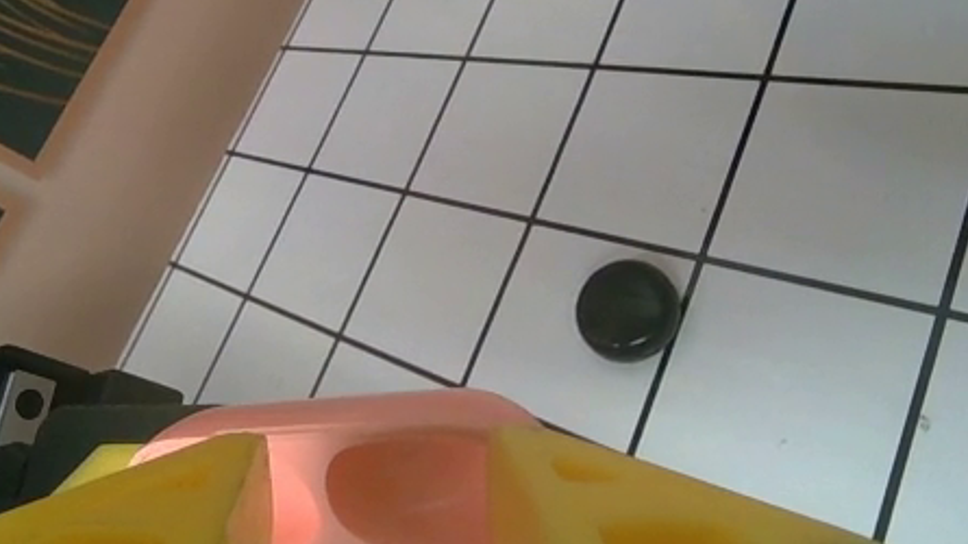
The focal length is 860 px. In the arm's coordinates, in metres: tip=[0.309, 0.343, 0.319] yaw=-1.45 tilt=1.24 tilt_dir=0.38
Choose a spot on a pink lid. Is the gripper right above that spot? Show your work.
Pink lid: at (462, 473)
Where the gripper would land: (445, 502)
Error right in the picture: about 0.001 m
Error up in the picture: about 0.003 m
Picture right, in the arm's axes = (cos(yaw), sin(yaw)) = (cos(-1.45), sin(-1.45)) = (0.121, -0.993)
Picture up, in the arm's axes = (-sin(yaw), cos(yaw)) = (0.993, 0.121)
Move = error right * picture right + error up * picture up = 0.001 * (0.121, -0.993) + 0.003 * (0.993, 0.121) = (0.003, -0.001) m
Goal = tip + move = (0.309, 0.343) + (0.003, -0.001) = (0.312, 0.342) m
Length of the move = sqrt(0.003^2 + (-0.001)^2) = 0.003 m
Lined up (within 0.02 m)? 0.003 < 0.02, so yes
